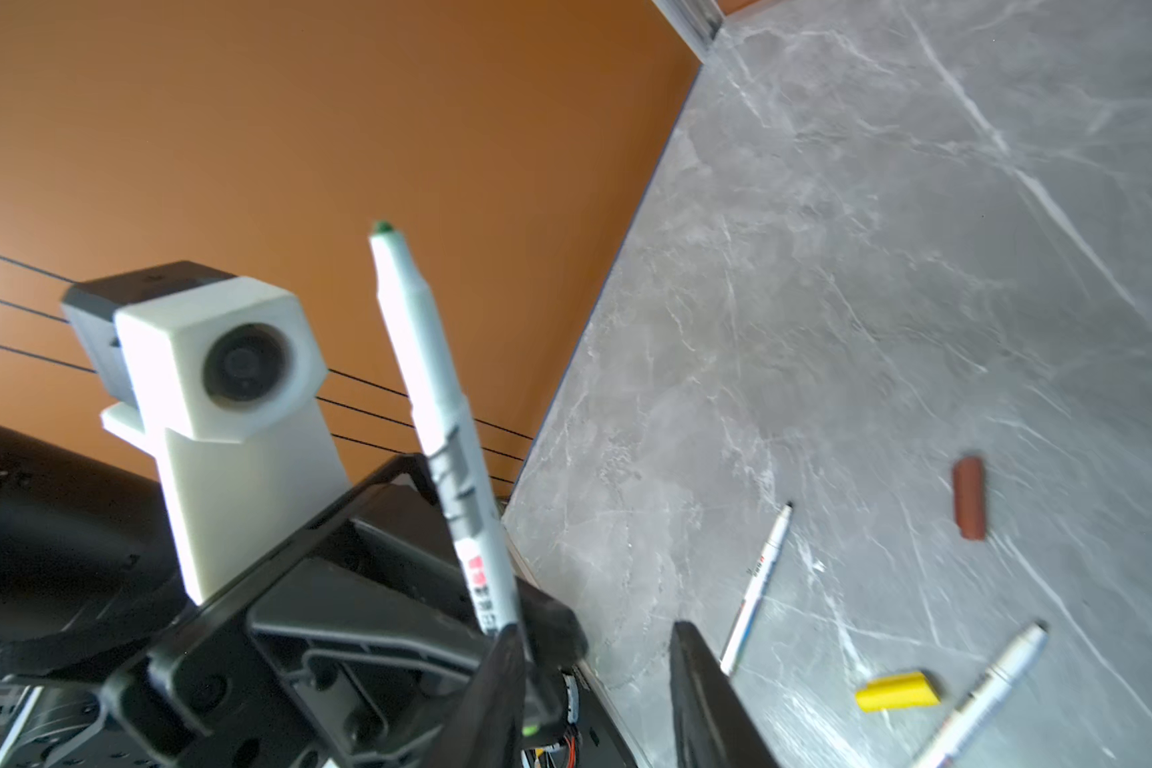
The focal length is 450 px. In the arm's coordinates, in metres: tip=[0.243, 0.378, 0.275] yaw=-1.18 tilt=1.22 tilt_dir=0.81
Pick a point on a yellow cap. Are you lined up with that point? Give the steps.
Yellow cap: pixel (893, 691)
Spot straight below the gripper: (954, 667)
Error right in the picture ≈ -0.030 m
Error up in the picture ≈ -0.010 m
Picture right, in the arm's axes = (cos(yaw), sin(yaw)) = (cos(-1.18), sin(-1.18)) = (0.381, -0.925)
Picture up, in the arm's axes = (-sin(yaw), cos(yaw)) = (0.925, 0.381)
Move = error right × picture right + error up × picture up = -0.030 × (0.381, -0.925) + (-0.010) × (0.925, 0.381) = (-0.021, 0.024) m
New position = tip + move = (0.243, 0.378) + (-0.021, 0.024) = (0.222, 0.402) m
Length of the move = √((-0.021)² + 0.024²) = 0.032 m
Lined up (within 0.02 m)? 0.032 ≥ 0.02, so no
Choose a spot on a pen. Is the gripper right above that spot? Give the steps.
Pen: pixel (965, 722)
Spot straight below the gripper: (954, 667)
Error right in the picture ≈ -0.003 m
Error up in the picture ≈ -0.023 m
Picture right, in the arm's axes = (cos(yaw), sin(yaw)) = (cos(-1.18), sin(-1.18)) = (0.381, -0.925)
Picture up, in the arm's axes = (-sin(yaw), cos(yaw)) = (0.925, 0.381)
Move = error right × picture right + error up × picture up = -0.003 × (0.381, -0.925) + (-0.023) × (0.925, 0.381) = (-0.022, -0.006) m
New position = tip + move = (0.243, 0.378) + (-0.022, -0.006) = (0.221, 0.372) m
Length of the move = √((-0.022)² + (-0.006)²) = 0.023 m
Lined up (within 0.02 m)? 0.023 ≥ 0.02, so no
